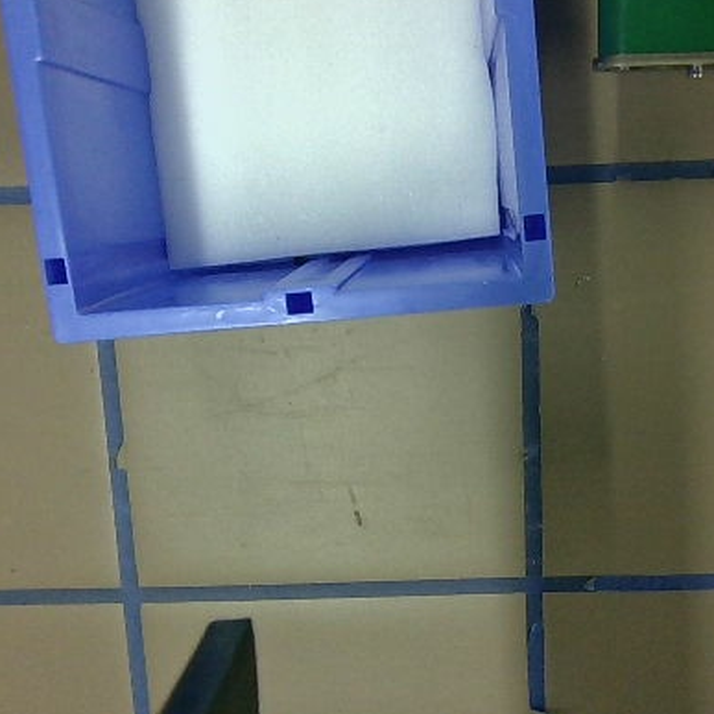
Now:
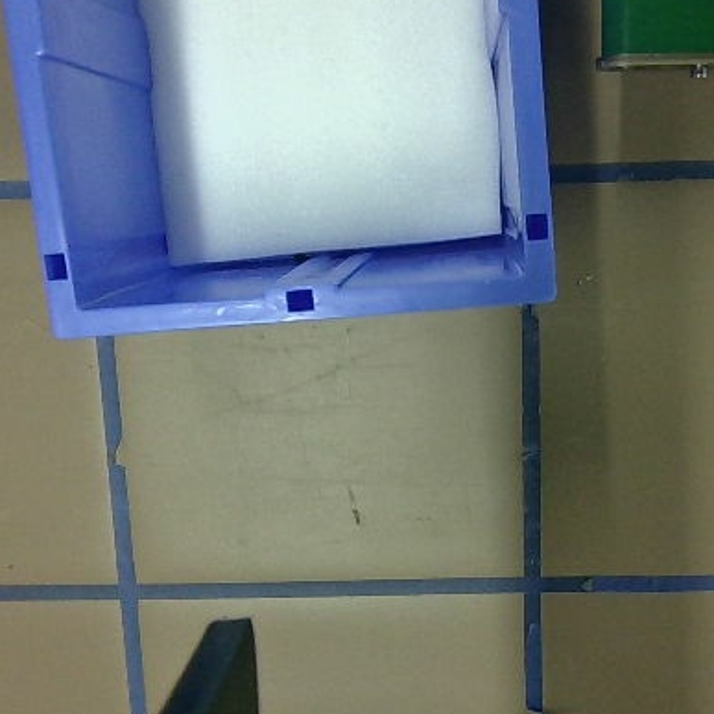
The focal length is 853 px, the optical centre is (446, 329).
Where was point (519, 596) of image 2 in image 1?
[521, 597]
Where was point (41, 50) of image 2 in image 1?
[40, 56]
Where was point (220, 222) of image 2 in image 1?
[219, 225]
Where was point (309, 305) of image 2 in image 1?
[308, 307]
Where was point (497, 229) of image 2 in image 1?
[495, 230]
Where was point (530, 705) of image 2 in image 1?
[533, 705]
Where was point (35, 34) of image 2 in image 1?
[34, 39]
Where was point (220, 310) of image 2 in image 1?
[220, 314]
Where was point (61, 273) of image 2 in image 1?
[61, 278]
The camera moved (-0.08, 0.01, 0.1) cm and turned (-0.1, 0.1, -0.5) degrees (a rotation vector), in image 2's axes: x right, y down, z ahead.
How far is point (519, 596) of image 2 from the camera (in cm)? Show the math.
In image 1: (521, 597)
Lens distortion: small
Corrected for the turn = (521, 597) rotated by (0.1, -0.1, 0.5) degrees = (517, 596)
Shift in x = 517 - 519 = -2 px, too small to triangulate
Estimated depth ≈ 50.7 cm
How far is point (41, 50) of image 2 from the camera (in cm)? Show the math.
In image 1: (40, 56)
Lens distortion: small
Corrected for the turn = (40, 56) rotated by (0.1, -0.1, 0.5) degrees = (40, 51)
Shift in x = 40 - 41 = -1 px, too small to triangulate
Estimated depth ≈ 32.3 cm
